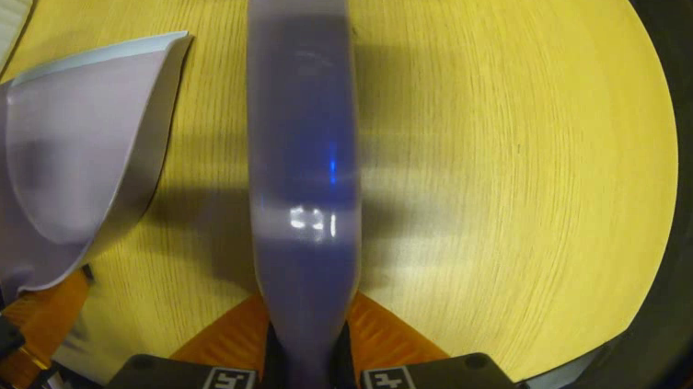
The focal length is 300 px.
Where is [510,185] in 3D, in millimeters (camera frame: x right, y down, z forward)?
(96, -5, 153)

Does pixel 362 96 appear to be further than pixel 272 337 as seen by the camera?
Yes

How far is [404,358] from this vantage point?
0.088 metres

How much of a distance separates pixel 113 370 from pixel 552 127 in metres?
0.424

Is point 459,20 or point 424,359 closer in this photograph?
point 424,359

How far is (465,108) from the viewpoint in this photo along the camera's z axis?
0.144 m

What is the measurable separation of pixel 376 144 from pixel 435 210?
0.051 meters

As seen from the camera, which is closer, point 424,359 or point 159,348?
point 424,359

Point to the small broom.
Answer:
[300,143]

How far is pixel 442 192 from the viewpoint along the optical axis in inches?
5.98

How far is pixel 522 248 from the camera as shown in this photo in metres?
0.161

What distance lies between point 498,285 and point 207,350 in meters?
0.168

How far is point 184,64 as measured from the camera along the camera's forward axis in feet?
0.435

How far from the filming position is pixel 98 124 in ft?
0.431

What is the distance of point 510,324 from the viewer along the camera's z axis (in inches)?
6.86

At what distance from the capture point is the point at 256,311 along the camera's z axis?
0.384 ft

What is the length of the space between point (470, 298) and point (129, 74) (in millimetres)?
265

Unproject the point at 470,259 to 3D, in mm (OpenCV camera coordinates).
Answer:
(74, 44, 160)
